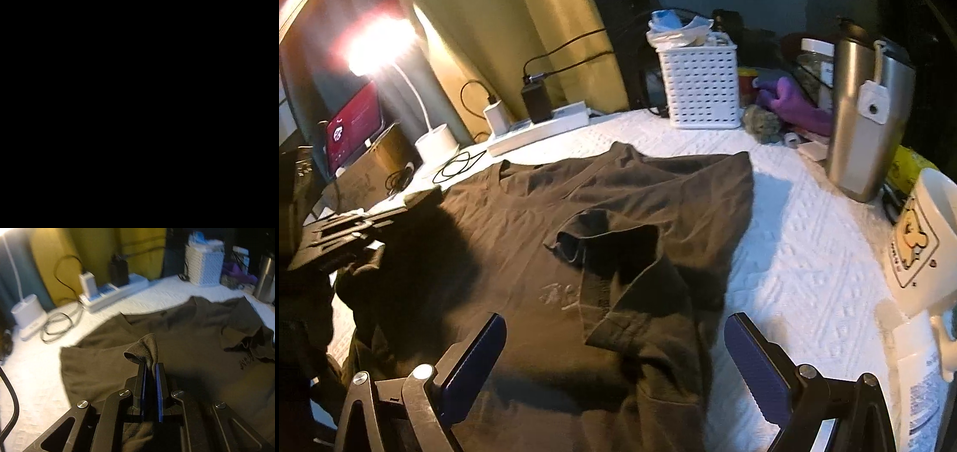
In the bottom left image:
Q1. Taking depth into account, what's the distance between the shirt @ (174, 341) and point (236, 356)?
A1. 11.8 centimeters

Q2. Please tell me the depth of the shirt @ (174, 341) as seen from the camera.
A2. 22.8 centimeters

Q3. Depth estimate for point (258, 390), please.
A3. 13.1 centimeters

Q4. Please tell me the depth of point (40, 340) as seen from the camera.
A4. 26.6 centimeters

Q5. How far does point (140, 414) lie from the point of view of this shot?
A5. 6.7 centimeters

Q6. How do point (146, 282) and point (240, 306) compare, which is closer to the camera?
A6. point (240, 306)

Q7. Depth estimate for point (39, 330), please.
A7. 28.9 centimeters

Q8. how far is point (258, 390) from point (140, 414) in real life
A8. 19.1 centimeters

